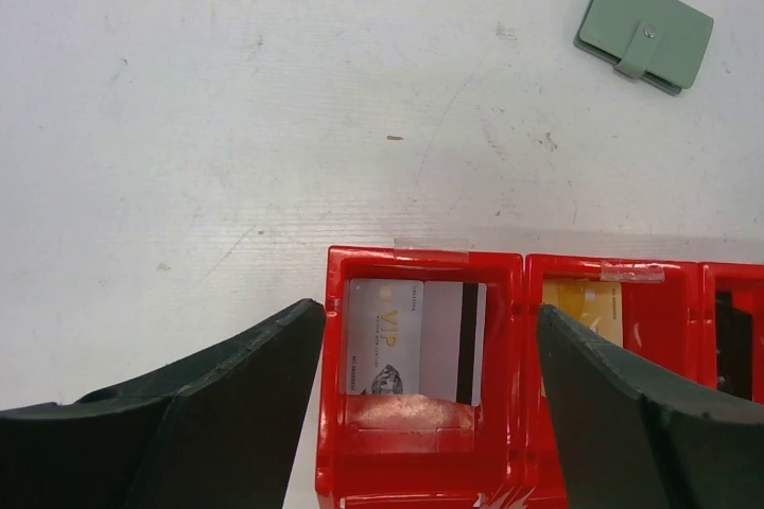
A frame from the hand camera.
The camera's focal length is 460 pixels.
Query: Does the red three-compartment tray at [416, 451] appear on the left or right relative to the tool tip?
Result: Left
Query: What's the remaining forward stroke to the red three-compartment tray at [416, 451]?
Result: Approximately 2.5 cm
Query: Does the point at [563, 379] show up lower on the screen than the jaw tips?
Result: Yes
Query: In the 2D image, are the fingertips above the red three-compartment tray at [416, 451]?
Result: Yes
